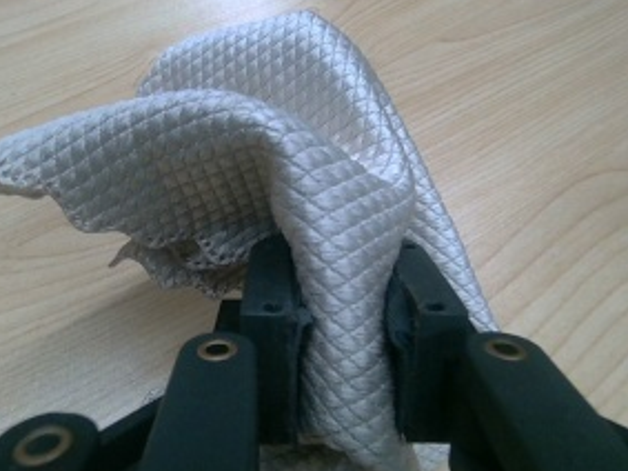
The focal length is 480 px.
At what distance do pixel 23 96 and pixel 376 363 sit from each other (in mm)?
197

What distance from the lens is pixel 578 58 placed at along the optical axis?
0.860ft

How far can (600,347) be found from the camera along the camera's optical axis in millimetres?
181

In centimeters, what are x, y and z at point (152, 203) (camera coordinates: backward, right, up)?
(-10.3, -3.5, 0.7)

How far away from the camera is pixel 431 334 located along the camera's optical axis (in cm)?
7.5

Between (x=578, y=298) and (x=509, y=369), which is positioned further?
(x=578, y=298)

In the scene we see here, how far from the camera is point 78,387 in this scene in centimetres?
14.7

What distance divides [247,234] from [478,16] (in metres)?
0.220

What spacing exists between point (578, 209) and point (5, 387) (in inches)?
8.95

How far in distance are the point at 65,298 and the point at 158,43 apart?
13.2cm

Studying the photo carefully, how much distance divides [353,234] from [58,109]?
171 millimetres

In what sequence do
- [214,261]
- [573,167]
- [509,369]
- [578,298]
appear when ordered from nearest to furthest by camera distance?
[509,369] → [214,261] → [578,298] → [573,167]

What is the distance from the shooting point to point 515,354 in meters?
0.072

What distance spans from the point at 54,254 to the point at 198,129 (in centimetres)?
11.1

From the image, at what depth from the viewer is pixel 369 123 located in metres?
0.098

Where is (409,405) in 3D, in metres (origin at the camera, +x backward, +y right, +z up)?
(-0.078, 0.015, -0.027)

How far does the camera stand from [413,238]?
0.364 ft

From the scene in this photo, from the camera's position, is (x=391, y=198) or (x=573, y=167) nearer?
(x=391, y=198)

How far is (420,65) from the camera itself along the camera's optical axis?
0.798ft

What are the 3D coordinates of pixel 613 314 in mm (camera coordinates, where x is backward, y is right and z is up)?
(-188, 113, -30)

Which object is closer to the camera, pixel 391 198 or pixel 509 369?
pixel 509 369

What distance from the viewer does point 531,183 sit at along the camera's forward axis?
0.215m

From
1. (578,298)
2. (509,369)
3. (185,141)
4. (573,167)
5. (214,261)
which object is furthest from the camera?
(573,167)
